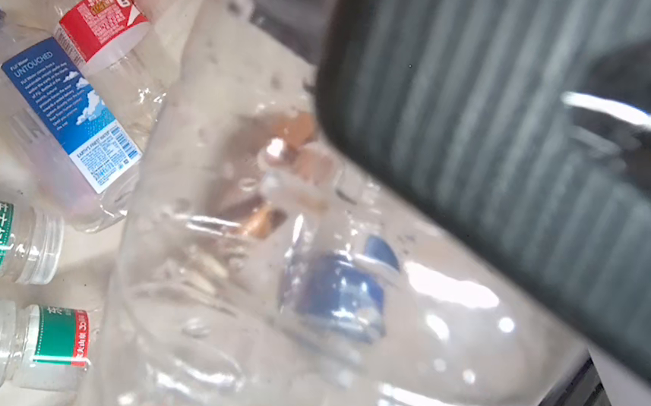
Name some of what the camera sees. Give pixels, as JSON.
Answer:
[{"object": "crumpled clear bottle", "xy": [282, 355]}]

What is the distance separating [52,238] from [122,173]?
0.056 m

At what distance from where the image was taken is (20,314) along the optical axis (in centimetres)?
25.0

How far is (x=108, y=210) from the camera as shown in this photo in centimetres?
29.3

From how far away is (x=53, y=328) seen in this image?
25.4 centimetres

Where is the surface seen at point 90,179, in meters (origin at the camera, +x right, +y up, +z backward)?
(-0.140, 0.013, -0.284)

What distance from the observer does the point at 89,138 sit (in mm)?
286

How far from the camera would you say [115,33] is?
31.0 cm

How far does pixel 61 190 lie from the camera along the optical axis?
28.9cm

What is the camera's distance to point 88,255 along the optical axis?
322 mm

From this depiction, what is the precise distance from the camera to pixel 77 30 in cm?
30.5

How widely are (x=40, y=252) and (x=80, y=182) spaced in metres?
0.045

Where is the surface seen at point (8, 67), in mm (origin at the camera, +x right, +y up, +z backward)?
(-182, 73, -261)
